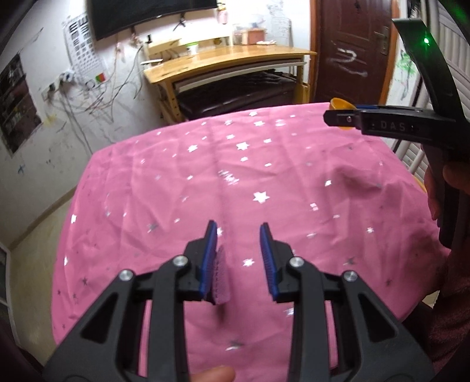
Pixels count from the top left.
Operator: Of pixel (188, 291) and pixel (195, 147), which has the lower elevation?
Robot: It's pixel (195, 147).
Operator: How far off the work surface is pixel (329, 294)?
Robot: It's 8.1 centimetres up.
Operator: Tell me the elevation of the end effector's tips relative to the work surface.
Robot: I'd estimate 4.1 centimetres.
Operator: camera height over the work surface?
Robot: The camera is at 16.3 centimetres.
